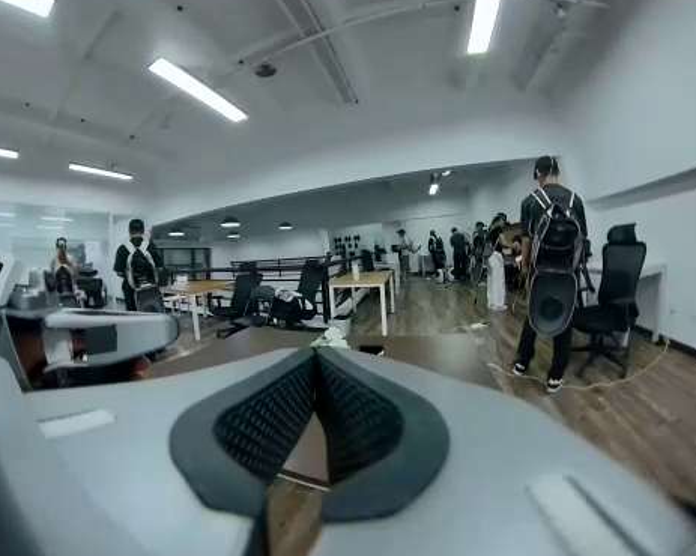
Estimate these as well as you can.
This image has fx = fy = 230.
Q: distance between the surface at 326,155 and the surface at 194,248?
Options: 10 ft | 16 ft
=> 16 ft
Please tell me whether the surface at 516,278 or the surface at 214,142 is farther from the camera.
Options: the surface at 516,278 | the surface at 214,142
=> the surface at 516,278
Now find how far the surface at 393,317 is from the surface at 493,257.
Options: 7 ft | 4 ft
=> 7 ft
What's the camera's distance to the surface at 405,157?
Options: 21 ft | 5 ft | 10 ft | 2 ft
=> 10 ft
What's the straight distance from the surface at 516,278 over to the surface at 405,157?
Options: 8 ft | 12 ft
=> 12 ft
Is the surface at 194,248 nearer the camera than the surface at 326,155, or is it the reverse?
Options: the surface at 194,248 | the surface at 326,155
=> the surface at 326,155
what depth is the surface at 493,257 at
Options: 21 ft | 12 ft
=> 12 ft
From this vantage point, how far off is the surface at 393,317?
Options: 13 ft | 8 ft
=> 13 ft
